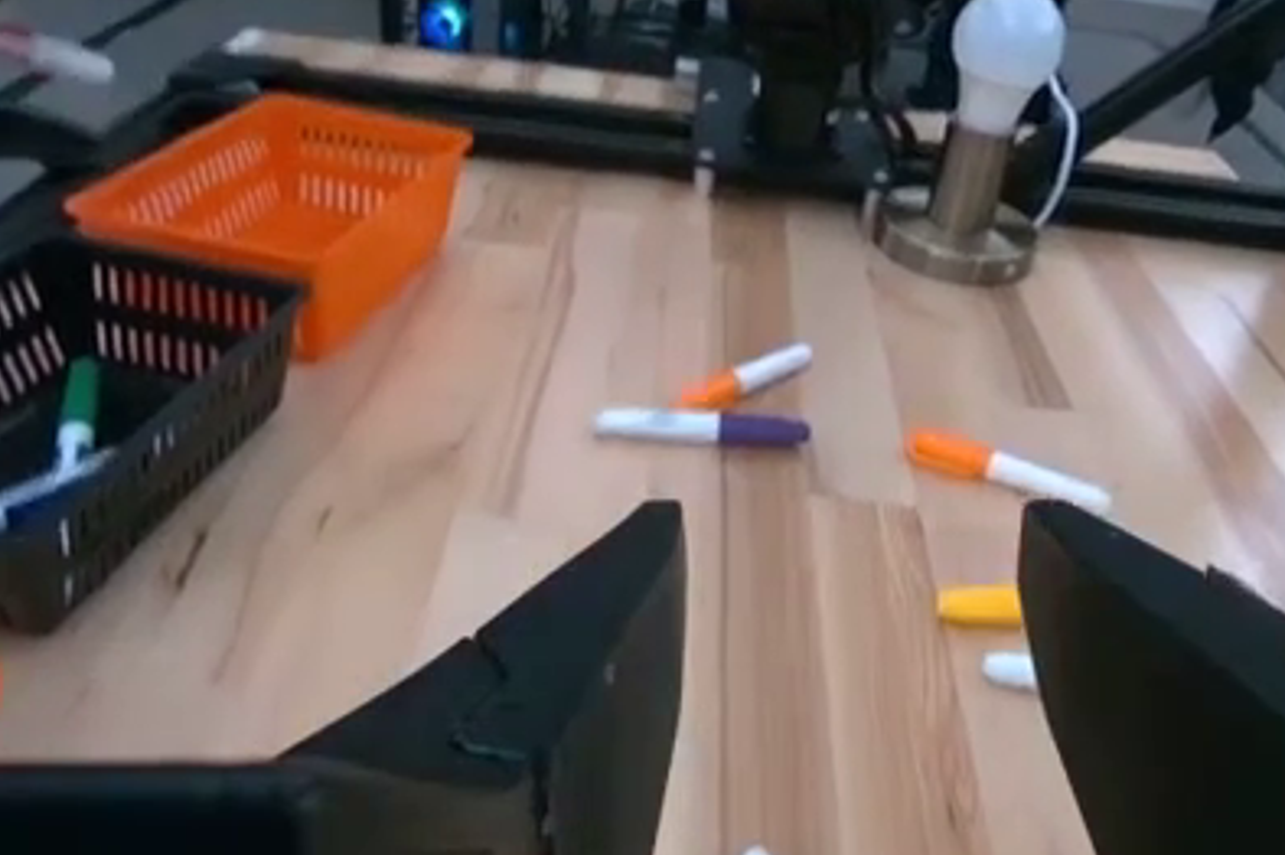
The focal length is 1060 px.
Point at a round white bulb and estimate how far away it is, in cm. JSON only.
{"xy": [1009, 24], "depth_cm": 54.2}
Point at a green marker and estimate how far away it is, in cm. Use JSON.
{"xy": [83, 380], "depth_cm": 40.0}
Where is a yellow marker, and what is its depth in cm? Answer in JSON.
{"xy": [973, 605], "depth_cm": 37.1}
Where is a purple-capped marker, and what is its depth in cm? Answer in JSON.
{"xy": [728, 429], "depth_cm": 43.4}
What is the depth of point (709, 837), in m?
0.289
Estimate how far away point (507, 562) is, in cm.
36.6
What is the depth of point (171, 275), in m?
0.404
